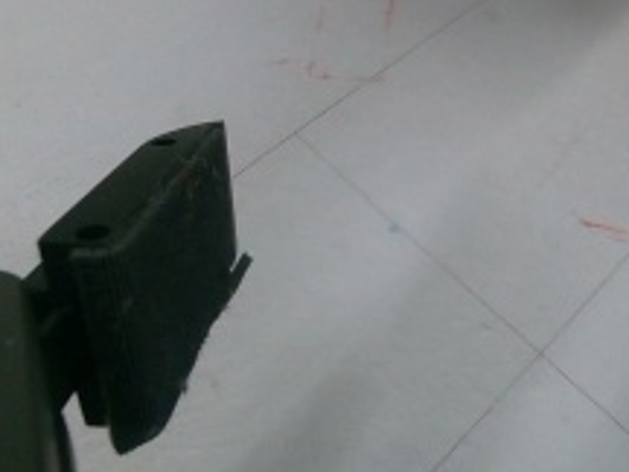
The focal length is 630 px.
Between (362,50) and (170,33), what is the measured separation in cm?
6.2

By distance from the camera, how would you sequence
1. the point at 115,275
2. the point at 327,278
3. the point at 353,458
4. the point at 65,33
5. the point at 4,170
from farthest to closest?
the point at 65,33, the point at 4,170, the point at 327,278, the point at 353,458, the point at 115,275

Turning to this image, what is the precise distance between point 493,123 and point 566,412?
87 millimetres

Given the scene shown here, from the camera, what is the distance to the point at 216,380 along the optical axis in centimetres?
15.4

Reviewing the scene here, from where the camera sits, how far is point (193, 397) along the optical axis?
0.152m

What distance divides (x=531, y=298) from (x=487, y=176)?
0.127ft

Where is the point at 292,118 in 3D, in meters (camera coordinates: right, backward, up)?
(-0.006, -0.191, 0.035)

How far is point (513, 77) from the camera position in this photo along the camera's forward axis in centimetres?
19.3

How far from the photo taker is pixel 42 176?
0.186 metres

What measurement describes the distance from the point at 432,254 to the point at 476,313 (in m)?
0.020

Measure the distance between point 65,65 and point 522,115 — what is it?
0.141 meters

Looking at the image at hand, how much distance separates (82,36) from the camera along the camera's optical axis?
211 mm

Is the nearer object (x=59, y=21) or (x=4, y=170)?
(x=4, y=170)

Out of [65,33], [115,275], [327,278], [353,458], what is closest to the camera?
[115,275]

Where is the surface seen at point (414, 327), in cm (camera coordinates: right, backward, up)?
(2.5, -15.6, -2.3)

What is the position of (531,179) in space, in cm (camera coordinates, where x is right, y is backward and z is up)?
(6.2, -17.5, 1.6)

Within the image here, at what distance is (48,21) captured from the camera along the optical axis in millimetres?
216

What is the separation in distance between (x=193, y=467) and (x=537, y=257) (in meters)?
0.098

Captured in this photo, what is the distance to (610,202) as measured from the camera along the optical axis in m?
0.169

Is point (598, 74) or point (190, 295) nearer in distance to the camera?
point (190, 295)

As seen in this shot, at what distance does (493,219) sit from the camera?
0.169 meters

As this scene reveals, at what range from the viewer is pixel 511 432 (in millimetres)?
142

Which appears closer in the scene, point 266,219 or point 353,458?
point 353,458
